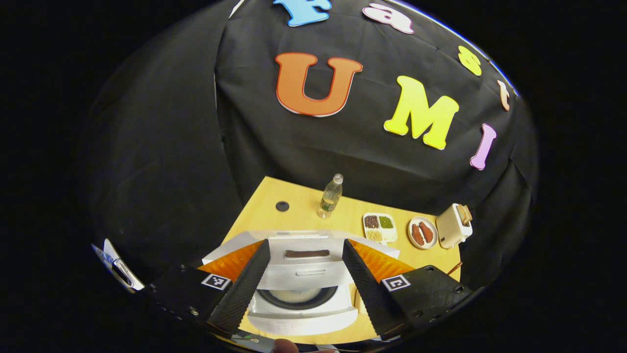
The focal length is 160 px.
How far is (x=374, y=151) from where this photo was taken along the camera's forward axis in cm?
60.1

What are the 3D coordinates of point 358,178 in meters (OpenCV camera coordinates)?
(0.208, -0.007, 0.695)

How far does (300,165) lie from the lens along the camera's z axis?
690 millimetres

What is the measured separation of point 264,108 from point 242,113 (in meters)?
0.103

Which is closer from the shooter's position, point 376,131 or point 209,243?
point 376,131

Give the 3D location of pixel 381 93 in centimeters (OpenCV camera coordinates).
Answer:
(25.0, -35.5, 44.7)

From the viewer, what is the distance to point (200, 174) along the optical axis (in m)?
0.559

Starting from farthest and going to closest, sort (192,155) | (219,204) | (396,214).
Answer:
1. (219,204)
2. (396,214)
3. (192,155)

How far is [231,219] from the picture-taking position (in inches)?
33.98

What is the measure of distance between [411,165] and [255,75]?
0.784 meters

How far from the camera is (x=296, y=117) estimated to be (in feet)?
1.821

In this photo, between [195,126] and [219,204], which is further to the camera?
[219,204]

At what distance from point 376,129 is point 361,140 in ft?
0.262

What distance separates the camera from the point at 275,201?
0.601 m

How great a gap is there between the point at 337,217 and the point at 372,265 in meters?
0.501

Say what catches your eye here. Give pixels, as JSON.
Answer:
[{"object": "rice cooker", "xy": [302, 294]}]

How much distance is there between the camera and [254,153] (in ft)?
2.242

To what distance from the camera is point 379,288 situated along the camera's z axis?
0.065 meters
